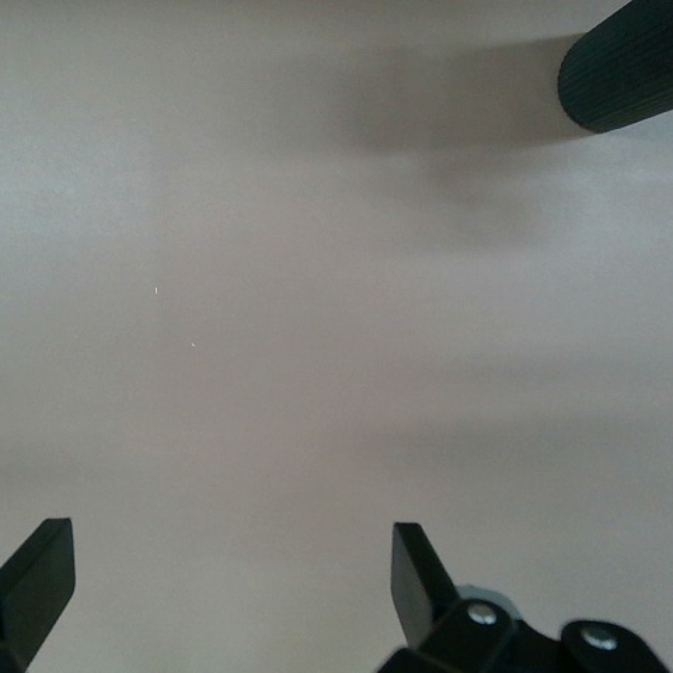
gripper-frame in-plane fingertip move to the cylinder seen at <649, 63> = right 282 millimeters and up 229 millimeters
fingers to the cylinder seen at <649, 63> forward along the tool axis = 246 millimeters
